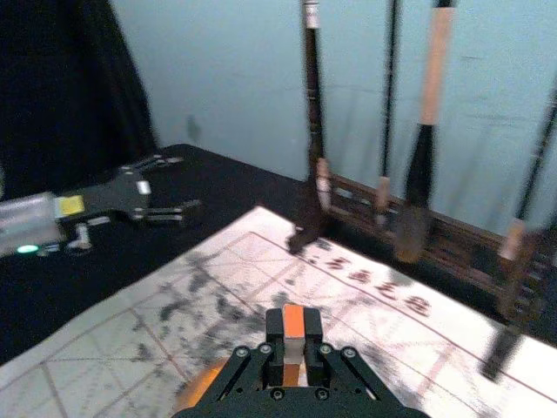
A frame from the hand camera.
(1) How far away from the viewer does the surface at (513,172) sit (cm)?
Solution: around 37.5 cm
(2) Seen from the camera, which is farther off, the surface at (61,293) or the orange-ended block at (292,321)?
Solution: the surface at (61,293)
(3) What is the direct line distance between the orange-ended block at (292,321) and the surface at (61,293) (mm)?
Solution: around 423 mm
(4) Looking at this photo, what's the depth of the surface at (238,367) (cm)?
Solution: around 12.3 cm
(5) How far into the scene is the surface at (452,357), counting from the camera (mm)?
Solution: around 309 mm
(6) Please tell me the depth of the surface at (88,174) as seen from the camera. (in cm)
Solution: around 93.5 cm
